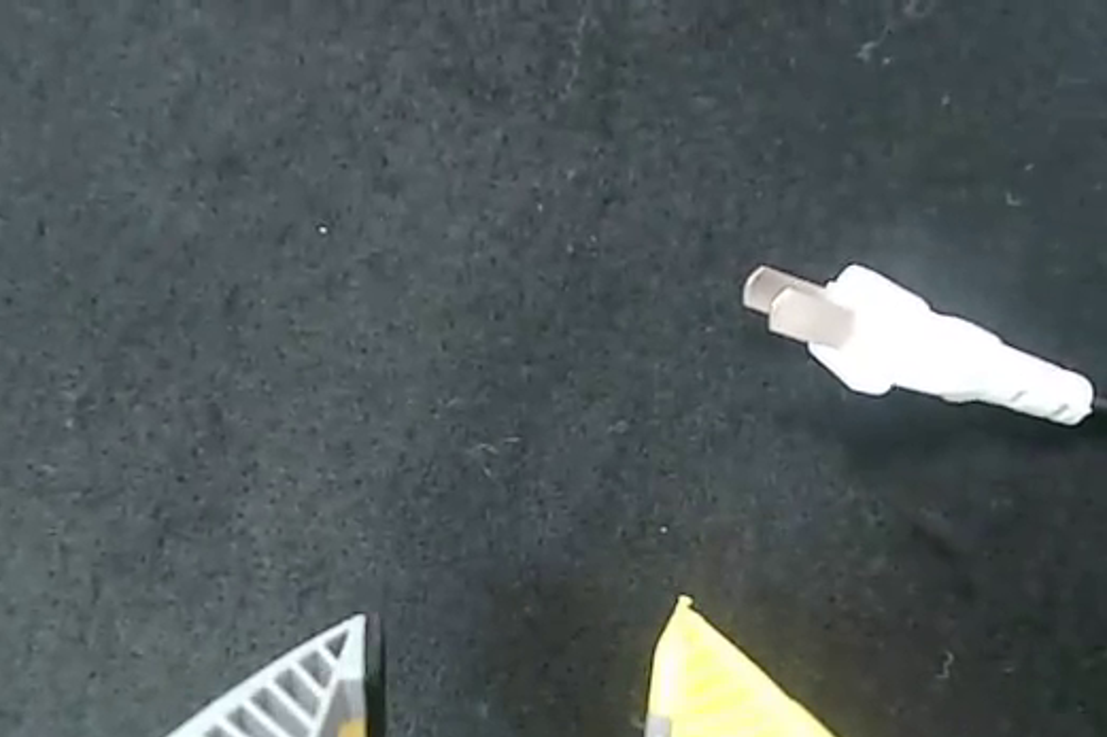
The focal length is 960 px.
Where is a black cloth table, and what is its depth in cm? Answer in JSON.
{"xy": [90, 255], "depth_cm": 16.2}
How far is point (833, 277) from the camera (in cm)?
15.5
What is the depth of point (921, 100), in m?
0.156
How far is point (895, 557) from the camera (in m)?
0.153
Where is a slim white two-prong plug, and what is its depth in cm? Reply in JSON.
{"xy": [927, 357], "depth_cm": 14.4}
